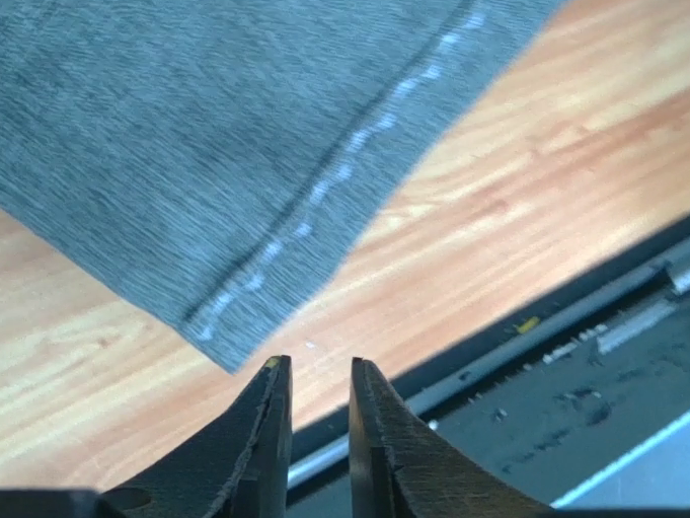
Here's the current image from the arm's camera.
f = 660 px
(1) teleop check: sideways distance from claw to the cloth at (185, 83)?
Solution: 3.9 cm left
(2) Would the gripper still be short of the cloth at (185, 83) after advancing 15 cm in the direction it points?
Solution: No
